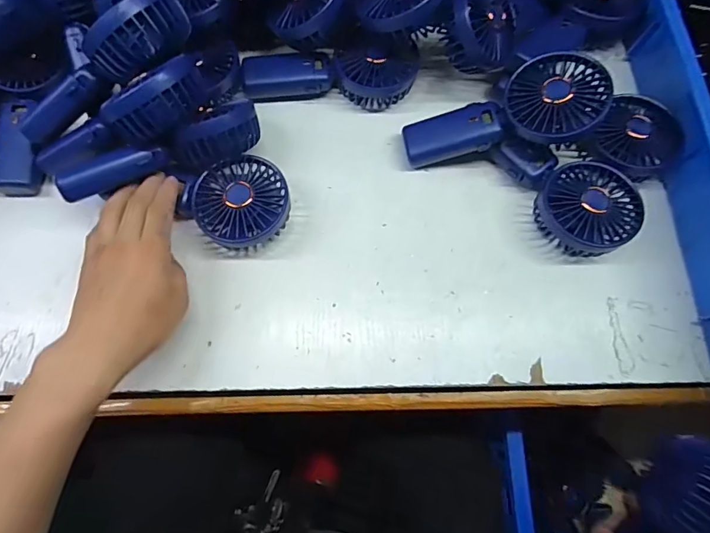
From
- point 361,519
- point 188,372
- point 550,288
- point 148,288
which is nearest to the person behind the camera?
point 148,288

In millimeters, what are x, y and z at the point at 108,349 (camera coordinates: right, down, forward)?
(-175, 59, 313)

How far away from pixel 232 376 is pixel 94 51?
0.290 meters

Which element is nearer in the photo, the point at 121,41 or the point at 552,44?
the point at 121,41

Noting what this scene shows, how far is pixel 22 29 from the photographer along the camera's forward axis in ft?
1.281

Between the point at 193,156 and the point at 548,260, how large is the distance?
0.352 metres

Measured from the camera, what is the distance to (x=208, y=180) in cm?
41.9

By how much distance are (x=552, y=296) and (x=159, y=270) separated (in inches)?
14.07

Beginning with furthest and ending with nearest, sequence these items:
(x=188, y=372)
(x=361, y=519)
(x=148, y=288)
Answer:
1. (x=361, y=519)
2. (x=188, y=372)
3. (x=148, y=288)

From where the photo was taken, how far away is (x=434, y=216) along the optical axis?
1.497 feet

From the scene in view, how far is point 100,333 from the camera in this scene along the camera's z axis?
31.1 cm

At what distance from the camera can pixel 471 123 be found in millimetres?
438

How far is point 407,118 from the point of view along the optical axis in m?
0.483

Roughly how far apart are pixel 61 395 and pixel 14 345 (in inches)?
5.53

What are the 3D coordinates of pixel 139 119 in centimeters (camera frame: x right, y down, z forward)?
(-17.4, -11.9, 34.5)

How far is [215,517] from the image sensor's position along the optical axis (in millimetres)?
529

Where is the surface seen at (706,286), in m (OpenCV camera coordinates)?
(0.319, 0.017, 0.439)

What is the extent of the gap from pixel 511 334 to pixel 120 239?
349 mm

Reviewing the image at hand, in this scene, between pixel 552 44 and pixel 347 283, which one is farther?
pixel 552 44

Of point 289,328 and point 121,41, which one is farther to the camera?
point 289,328

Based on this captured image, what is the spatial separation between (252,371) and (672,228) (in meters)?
0.433

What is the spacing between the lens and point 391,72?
460 millimetres

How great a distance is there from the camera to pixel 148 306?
1.073 ft
